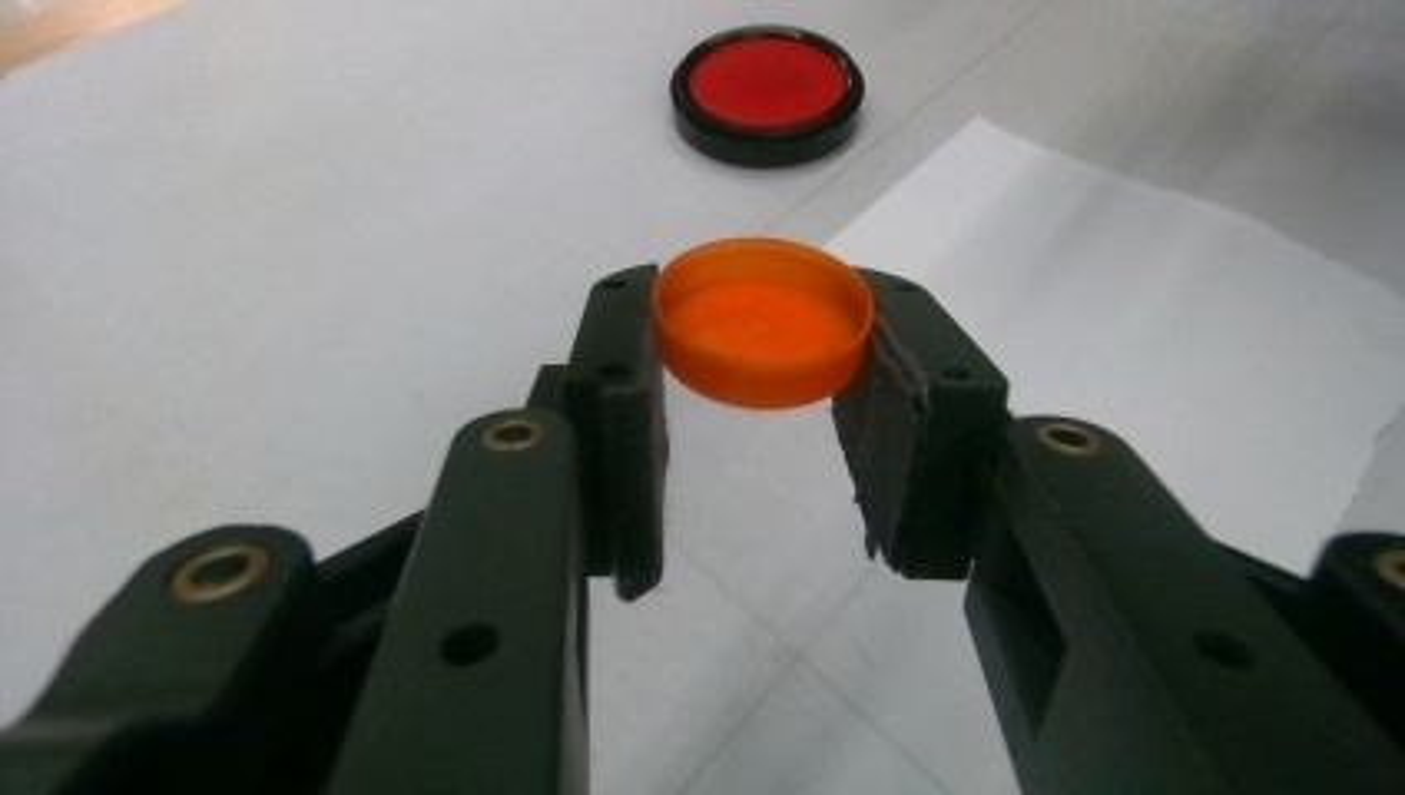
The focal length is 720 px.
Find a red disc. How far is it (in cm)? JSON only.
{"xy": [767, 81], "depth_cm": 25.8}
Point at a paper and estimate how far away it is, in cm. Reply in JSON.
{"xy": [1168, 326], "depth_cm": 20.5}
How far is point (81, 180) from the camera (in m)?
0.257
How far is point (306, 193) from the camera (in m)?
0.249
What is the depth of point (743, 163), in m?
0.248
